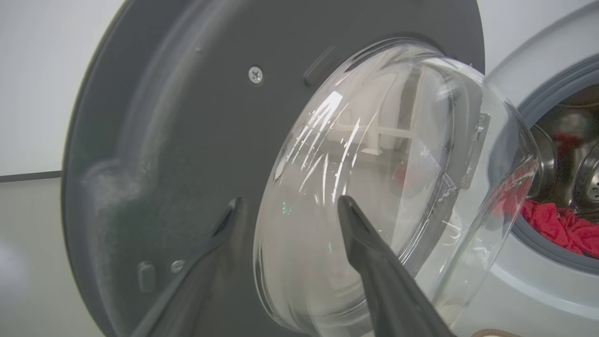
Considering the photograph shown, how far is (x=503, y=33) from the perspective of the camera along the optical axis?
0.972 ft

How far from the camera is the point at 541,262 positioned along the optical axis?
1.245 ft

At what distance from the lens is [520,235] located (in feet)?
1.262

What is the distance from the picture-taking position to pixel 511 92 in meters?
0.328

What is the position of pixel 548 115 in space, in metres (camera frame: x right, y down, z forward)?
(0.367, -0.097, 0.319)

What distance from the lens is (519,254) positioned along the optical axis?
0.398 metres

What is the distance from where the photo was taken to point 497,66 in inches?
12.40

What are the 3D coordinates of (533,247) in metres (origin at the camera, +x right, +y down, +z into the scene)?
(0.404, 0.116, 0.377)

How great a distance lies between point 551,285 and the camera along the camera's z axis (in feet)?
1.243

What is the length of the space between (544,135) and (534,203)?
12.9 cm

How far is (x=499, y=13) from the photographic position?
0.957 ft

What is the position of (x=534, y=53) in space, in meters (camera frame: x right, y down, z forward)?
(0.324, -0.177, 0.295)

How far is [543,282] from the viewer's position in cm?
38.6

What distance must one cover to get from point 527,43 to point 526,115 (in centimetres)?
10.1
